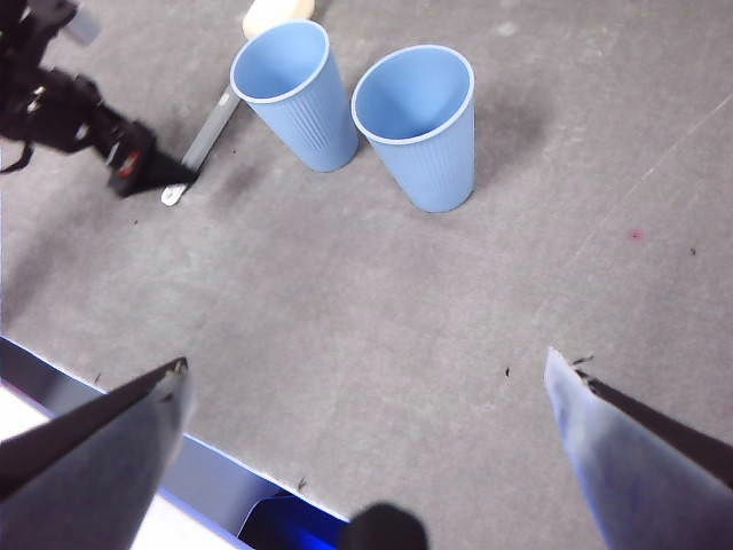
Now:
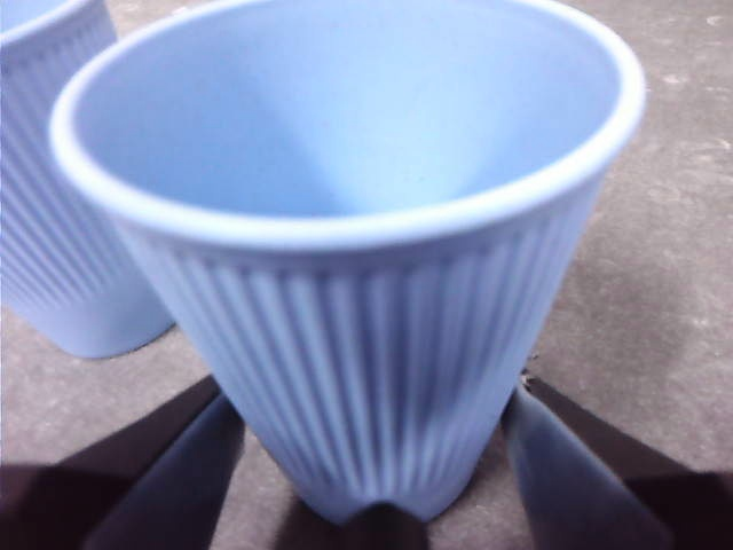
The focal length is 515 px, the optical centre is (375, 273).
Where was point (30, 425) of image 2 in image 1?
[314, 195]
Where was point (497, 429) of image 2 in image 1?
[481, 175]
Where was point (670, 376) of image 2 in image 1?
[545, 149]
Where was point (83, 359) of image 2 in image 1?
[323, 170]
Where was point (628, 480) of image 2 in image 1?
on the gripper
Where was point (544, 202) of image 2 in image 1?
[458, 122]
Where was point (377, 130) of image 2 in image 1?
[430, 85]
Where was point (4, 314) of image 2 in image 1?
[280, 157]
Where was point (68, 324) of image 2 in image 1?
[322, 157]
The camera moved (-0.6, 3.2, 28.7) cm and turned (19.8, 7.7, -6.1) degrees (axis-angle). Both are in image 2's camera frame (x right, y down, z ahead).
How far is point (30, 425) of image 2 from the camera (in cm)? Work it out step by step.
Match in image 1: (314, 195)
Lens distortion: small
Corrected for the turn = (314, 195) rotated by (-19.8, -7.7, 6.1) degrees = (240, 365)
Parallax in x = 240 - 30 = 210 px
Pixels from centre = 240 - 375 = -135 px
Depth = (focal length × move right - pixels from centre × move ahead) / parallax = (515 × (-0.6) - (-135) × 28.7) / 210 = (-309 - (-3874.5)) / 210 = 3565.5 / 210 = 17.0 cm
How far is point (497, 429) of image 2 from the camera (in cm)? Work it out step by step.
Match in image 1: (481, 175)
Lens distortion: small
Corrected for the turn = (481, 175) rotated by (-19.8, -7.7, 6.1) degrees = (410, 363)
Parallax in x = 410 - 497 = -87 px
Pixels from centre = 410 - 375 = 35 px
Depth = (focal length × move right - pixels from centre × move ahead) / parallax = (515 × (-0.6) - 35 × 28.7) / (-87) = (-309 - 1004.5) / (-87) = -1313.5 / (-87) = 15.1 cm
